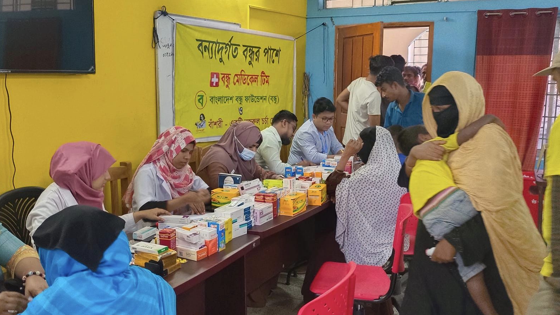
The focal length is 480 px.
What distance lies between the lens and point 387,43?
8.75 metres

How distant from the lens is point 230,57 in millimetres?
5266

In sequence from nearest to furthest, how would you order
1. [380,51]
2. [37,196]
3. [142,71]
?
[37,196], [142,71], [380,51]

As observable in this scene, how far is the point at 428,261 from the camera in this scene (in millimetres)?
1758

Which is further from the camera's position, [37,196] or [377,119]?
[377,119]

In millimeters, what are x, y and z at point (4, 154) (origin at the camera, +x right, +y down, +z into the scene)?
(-1822, -20, 3079)

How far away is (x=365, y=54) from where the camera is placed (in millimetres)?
6370

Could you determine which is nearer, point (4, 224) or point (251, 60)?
point (4, 224)

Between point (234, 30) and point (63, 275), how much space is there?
4.32 metres

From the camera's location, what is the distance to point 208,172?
12.9 feet

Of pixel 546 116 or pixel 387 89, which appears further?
pixel 546 116

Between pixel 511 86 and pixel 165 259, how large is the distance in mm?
5415

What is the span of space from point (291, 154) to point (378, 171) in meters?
2.19

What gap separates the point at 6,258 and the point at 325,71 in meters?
5.54

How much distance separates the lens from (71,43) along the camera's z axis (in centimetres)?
342

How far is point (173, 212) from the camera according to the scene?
3156mm

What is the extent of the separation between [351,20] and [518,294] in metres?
5.60

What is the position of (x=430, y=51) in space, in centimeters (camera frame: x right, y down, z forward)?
(199, -140, 641)

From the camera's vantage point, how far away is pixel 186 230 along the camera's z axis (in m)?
2.31

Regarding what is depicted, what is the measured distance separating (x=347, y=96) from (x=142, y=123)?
2784mm

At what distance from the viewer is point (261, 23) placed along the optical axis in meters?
5.97

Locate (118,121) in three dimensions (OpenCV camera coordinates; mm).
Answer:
(-1370, -309, 3977)

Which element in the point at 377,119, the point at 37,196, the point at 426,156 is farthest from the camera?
the point at 377,119
